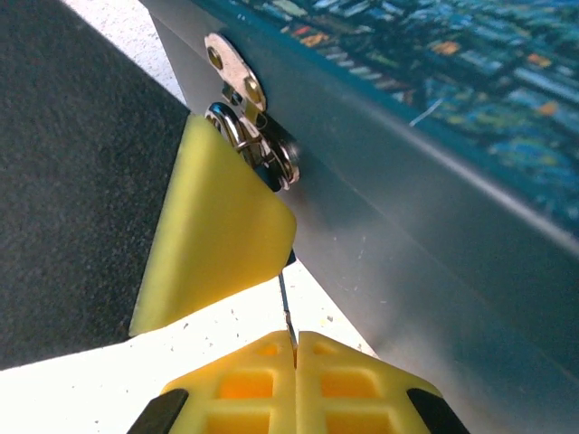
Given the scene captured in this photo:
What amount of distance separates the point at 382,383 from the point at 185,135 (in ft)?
0.182

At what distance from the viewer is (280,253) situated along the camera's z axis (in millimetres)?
82

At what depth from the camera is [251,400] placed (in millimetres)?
61

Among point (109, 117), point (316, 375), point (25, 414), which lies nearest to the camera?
point (109, 117)

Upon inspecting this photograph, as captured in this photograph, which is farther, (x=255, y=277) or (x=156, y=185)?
(x=255, y=277)

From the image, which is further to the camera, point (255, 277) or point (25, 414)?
point (25, 414)

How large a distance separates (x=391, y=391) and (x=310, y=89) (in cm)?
5.4

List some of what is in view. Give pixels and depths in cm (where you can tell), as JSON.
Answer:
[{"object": "hasp plate", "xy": [231, 66], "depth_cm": 7.7}, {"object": "painted box", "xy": [434, 81]}, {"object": "padlock", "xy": [261, 148], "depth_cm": 8.6}, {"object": "key", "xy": [287, 313]}]

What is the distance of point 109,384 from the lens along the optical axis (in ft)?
0.563

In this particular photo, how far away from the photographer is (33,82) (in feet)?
0.145

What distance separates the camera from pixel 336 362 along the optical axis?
7.4 centimetres

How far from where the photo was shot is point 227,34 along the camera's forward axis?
74 millimetres

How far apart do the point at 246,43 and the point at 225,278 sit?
4.6 centimetres

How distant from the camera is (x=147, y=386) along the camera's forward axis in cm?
16.3

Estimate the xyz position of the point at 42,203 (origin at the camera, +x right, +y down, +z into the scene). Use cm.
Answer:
(-3.3, -0.2, 4.6)

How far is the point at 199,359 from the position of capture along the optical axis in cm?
15.9

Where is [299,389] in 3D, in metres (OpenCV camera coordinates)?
(0.002, 0.031, 0.064)

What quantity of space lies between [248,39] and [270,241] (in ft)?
0.133
